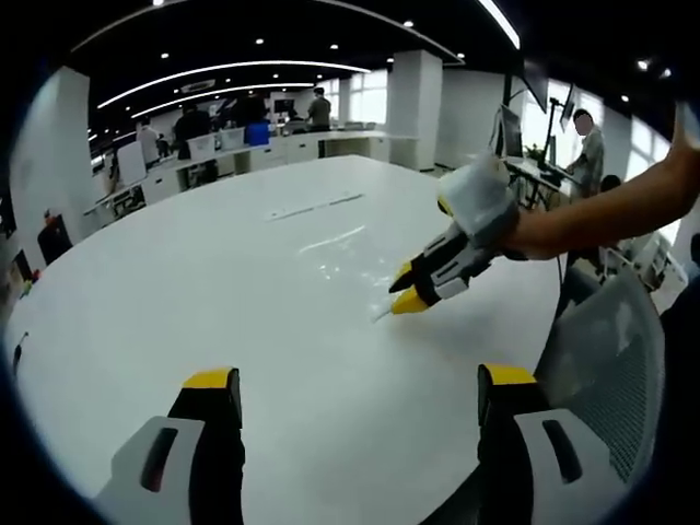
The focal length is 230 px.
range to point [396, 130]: 4.360 metres.
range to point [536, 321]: 0.280 metres.
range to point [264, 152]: 2.163 metres.
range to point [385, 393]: 0.211 metres.
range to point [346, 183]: 0.793 metres.
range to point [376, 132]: 3.650 metres.
